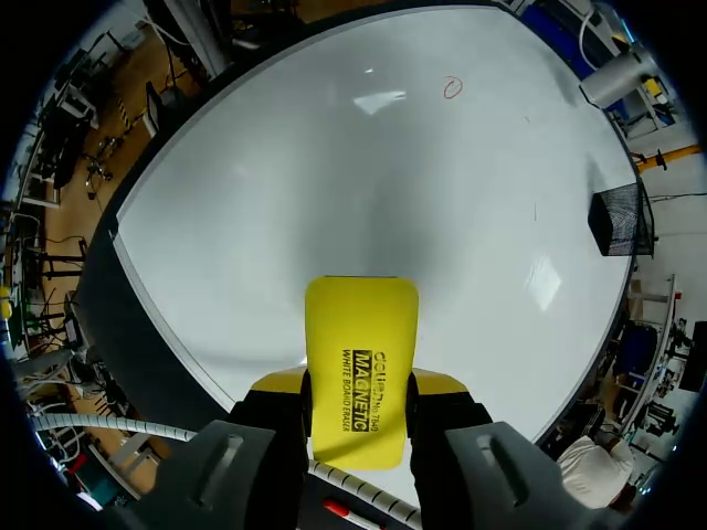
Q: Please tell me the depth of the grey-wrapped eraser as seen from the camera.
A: not in this picture
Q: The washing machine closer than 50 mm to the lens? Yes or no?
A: not found
Q: Locate an eraser and estimate the distance from the camera (millimetres).
A: (362, 364), 88 mm
